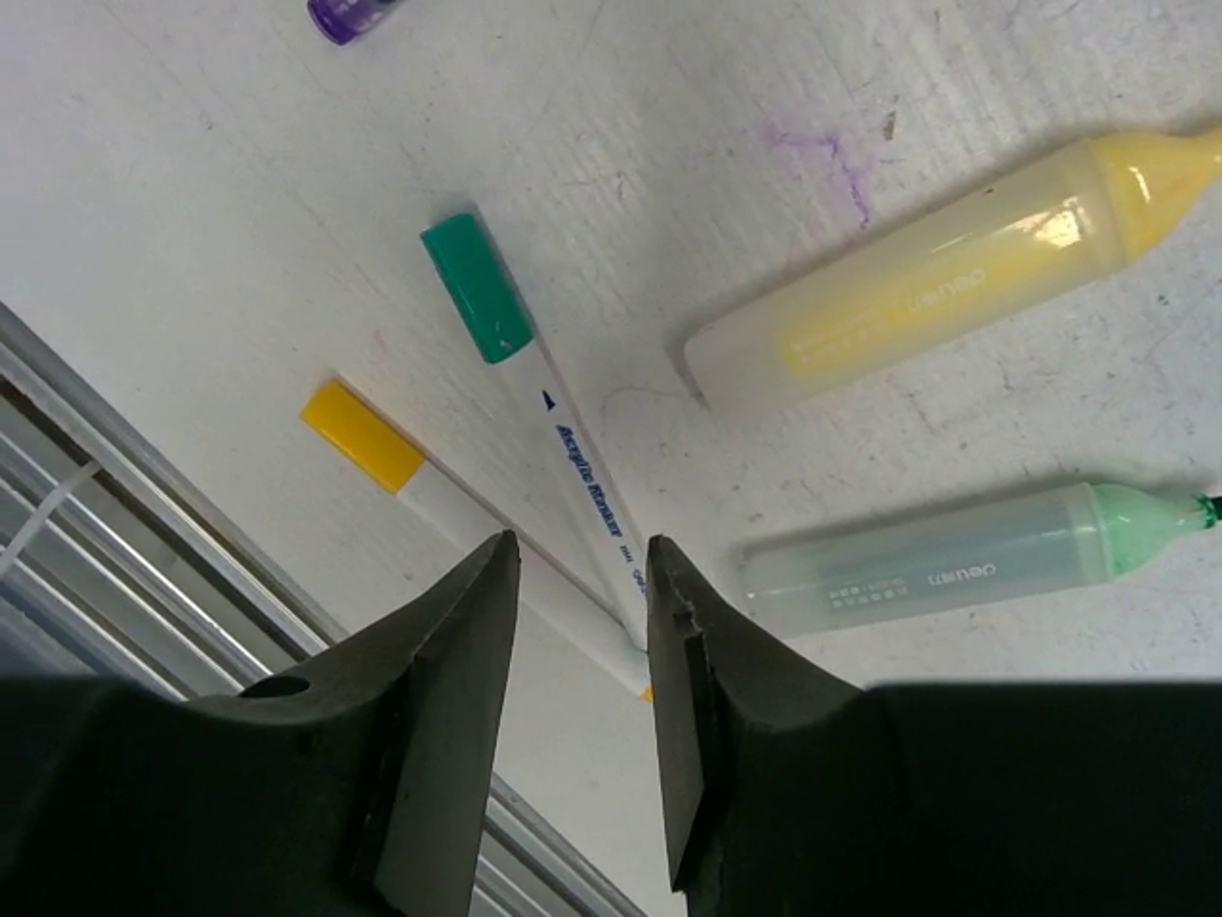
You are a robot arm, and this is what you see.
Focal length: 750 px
**What size is the dark green cap along its longest edge (centimetres)? No need to be exact.**
At its longest, the dark green cap measures roughly 3cm.

**How far does the yellow-capped pen near x=337, y=415 sit from the dark green cap near x=464, y=256 (centimetres)? No need to be exact.**
The distance separating the dark green cap near x=464, y=256 and the yellow-capped pen near x=337, y=415 is roughly 6cm.

**Who's closer to the camera, the yellow-capped pen near x=337, y=415 or the dark green cap?**
Comparing the yellow-capped pen near x=337, y=415 with the dark green cap, the nearer to the camera is the dark green cap.

